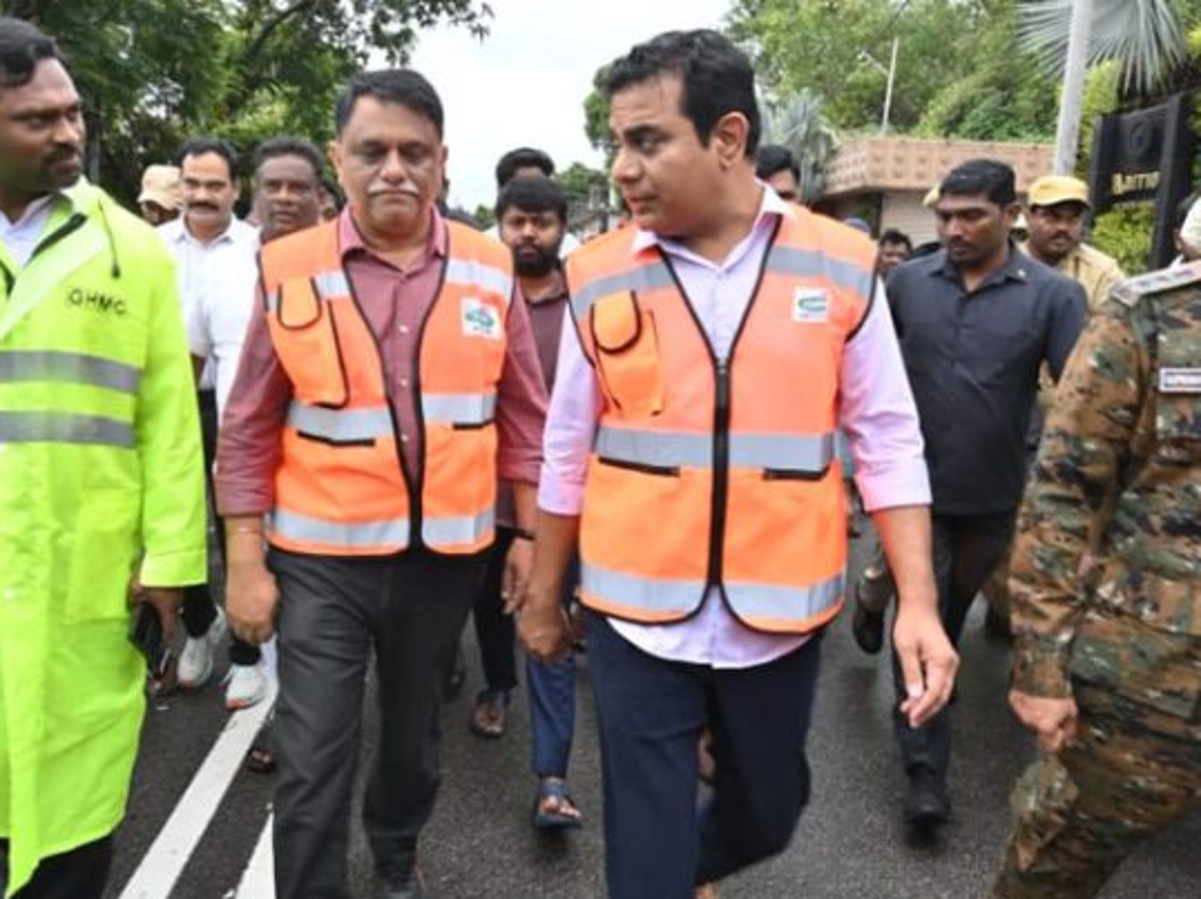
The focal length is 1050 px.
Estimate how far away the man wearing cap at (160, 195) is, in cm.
619.1
